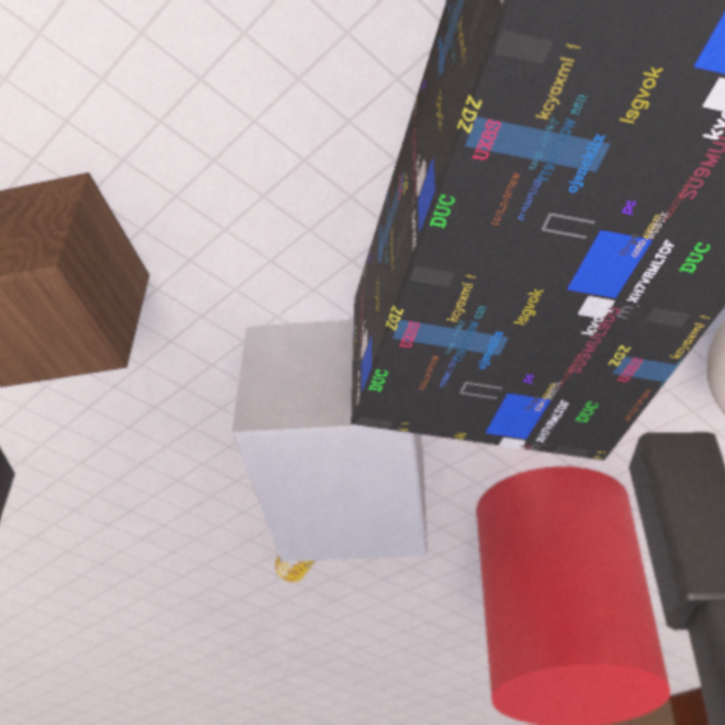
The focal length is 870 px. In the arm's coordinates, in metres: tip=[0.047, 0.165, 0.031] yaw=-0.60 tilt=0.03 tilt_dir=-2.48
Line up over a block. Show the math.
Block: at (38, 281)
Spot straight below the gripper: (338, 65)
Offset right in the picture ≈ -0.070 m
Offset up in the picture ≈ -0.031 m
Picture right, in the arm's axes = (cos(yaw), sin(yaw)) = (cos(-0.60), sin(-0.60)) = (0.825, -0.565)
Picture up, in the arm's axes = (-sin(yaw), cos(yaw)) = (0.565, 0.825)
Move = offset right × picture right + offset up × picture up = -0.070 × (0.825, -0.565) + (-0.031) × (0.565, 0.825) = (-0.075, 0.014) m
New position = tip + move = (0.047, 0.165) + (-0.075, 0.014) = (-0.028, 0.179) m
Length of the move = √((-0.075)² + 0.014²) = 0.076 m
Lined up before moving (within 0.02 m)? 0.076 ≥ 0.02, so no
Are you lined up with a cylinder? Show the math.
Cylinder: at (567, 600)
Spot straight below the gripper: (338, 65)
Offset right in the picture ≈ 0.069 m
Offset up in the picture ≈ -0.164 m
Picture right, in the arm's axes = (cos(yaw), sin(yaw)) = (cos(-0.60), sin(-0.60)) = (0.825, -0.565)
Picture up, in the arm's axes = (-sin(yaw), cos(yaw)) = (0.565, 0.825)
Move = offset right × picture right + offset up × picture up = 0.069 × (0.825, -0.565) + (-0.164) × (0.565, 0.825) = (-0.036, -0.174) m
New position = tip + move = (0.047, 0.165) + (-0.036, -0.174) = (0.011, -0.009) m
Length of the move = √((-0.036)² + (-0.174)²) = 0.178 m
Lined up (within 0.02 m)? 0.178 ≥ 0.02, so no
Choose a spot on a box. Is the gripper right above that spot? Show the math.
Box: at (583, 209)
Spot straight below the gripper: (338, 65)
Offset right in the picture ≈ 0.048 m
Offset up in the picture ≈ -0.003 m
Picture right, in the arm's axes = (cos(yaw), sin(yaw)) = (cos(-0.60), sin(-0.60)) = (0.825, -0.565)
Picture up, in the arm's axes = (-sin(yaw), cos(yaw)) = (0.565, 0.825)
Move = offset right × picture right + offset up × picture up = 0.048 × (0.825, -0.565) + (-0.003) × (0.565, 0.825) = (0.038, -0.030) m
New position = tip + move = (0.047, 0.165) + (0.038, -0.030) = (0.085, 0.135) m
Length of the move = √(0.038² + (-0.030)²) = 0.048 m
Lined up (within 0.02 m)? 0.048 ≥ 0.02, so no
